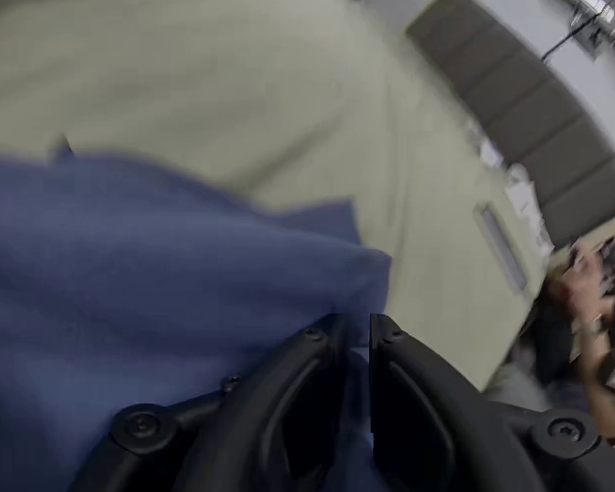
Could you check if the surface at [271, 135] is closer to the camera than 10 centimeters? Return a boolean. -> False
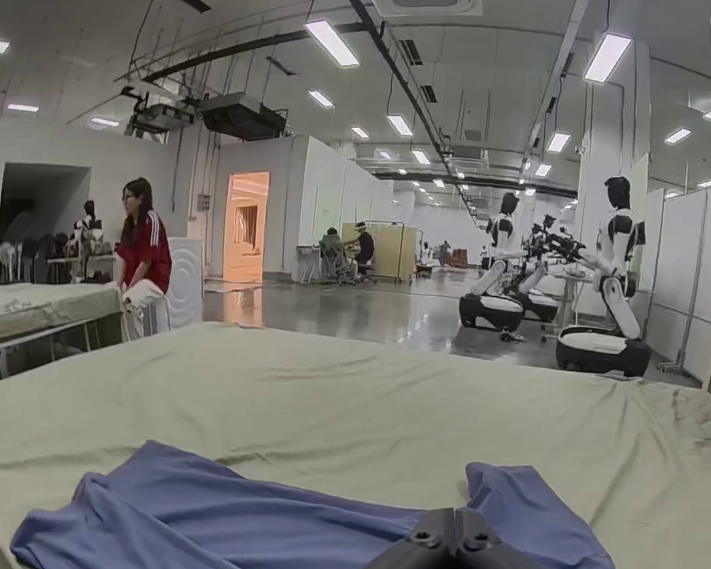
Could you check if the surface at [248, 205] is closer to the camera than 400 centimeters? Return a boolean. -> False
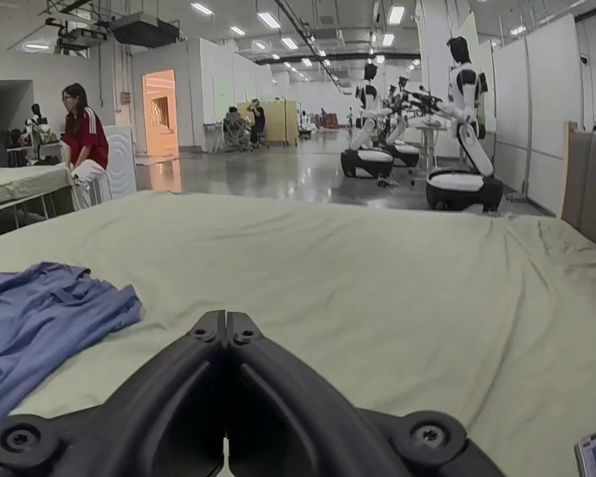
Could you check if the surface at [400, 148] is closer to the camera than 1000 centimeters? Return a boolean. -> True
